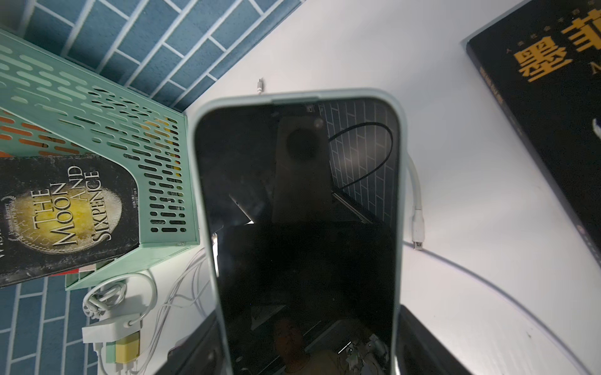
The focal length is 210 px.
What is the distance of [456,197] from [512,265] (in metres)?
0.062

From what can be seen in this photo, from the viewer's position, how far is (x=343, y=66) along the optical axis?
27.5 cm

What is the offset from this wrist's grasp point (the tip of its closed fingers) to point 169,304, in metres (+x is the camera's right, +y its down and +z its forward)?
(-0.240, 0.138, 0.285)

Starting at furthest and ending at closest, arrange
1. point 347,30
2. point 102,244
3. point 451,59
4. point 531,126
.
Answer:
point 102,244, point 347,30, point 451,59, point 531,126

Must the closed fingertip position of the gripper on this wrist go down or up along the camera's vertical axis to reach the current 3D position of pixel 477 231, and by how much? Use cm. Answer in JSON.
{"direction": "up", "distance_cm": 2.0}

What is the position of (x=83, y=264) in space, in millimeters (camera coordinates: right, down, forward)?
(-312, 95, 300)

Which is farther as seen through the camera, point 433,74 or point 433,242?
point 433,74

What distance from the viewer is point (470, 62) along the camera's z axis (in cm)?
20.2

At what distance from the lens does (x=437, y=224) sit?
0.648 feet

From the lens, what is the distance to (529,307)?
16.1cm

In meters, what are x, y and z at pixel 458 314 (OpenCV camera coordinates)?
(0.134, 0.098, 0.181)

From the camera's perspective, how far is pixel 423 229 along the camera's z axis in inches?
7.96

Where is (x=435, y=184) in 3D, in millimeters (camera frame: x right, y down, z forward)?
(128, -8, 202)

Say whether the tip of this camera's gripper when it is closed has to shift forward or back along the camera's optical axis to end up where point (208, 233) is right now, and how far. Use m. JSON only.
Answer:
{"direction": "back", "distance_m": 0.019}

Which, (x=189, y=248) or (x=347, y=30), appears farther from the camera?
(x=189, y=248)

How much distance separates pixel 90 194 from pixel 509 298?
1.664 ft

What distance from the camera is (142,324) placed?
16.95 inches

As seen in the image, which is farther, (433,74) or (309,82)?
(309,82)

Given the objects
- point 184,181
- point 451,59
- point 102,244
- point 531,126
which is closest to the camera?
point 531,126

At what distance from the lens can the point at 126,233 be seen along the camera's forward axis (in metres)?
0.333

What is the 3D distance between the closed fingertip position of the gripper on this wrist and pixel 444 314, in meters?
0.162

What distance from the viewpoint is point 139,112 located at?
0.365 meters

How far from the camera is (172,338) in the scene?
1.240 feet

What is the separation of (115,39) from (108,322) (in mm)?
486

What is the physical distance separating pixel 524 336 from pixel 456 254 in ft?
0.218

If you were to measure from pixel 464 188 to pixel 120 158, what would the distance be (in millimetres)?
438

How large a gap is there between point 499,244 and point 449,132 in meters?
0.101
